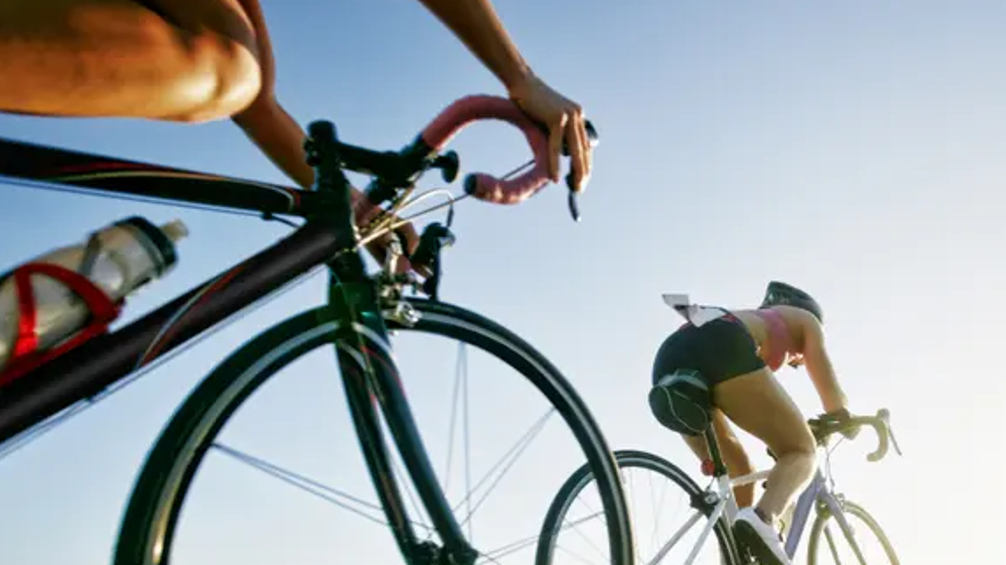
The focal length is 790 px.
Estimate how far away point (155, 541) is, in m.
0.679
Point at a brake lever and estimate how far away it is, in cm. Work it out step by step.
Location: (571, 176)
Edges: (571, 216), (587, 120)
Size in pixels = √((587 − 571)² + (216 − 120)²) = 97 px
Physical size ≈ 11.4 cm
Depth = focal length × physical size ÷ size in pixels = 790 × 11.4 ÷ 97 = 92.8 cm
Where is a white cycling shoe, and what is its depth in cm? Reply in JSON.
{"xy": [768, 550], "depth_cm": 178.1}
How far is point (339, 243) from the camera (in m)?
0.859
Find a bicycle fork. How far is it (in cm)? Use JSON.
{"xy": [390, 393], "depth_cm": 86.5}
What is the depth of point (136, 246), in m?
0.753
